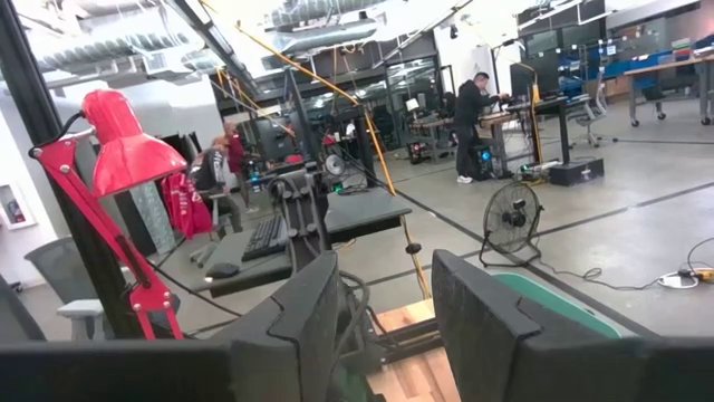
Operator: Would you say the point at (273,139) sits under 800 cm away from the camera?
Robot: yes
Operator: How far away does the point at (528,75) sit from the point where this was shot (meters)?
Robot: 4.128 m
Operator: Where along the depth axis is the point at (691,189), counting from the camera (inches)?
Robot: 126.5 in
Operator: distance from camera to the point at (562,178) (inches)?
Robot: 163.7 in
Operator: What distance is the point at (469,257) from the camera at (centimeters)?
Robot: 298.9 cm
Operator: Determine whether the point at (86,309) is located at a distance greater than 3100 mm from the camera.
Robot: no
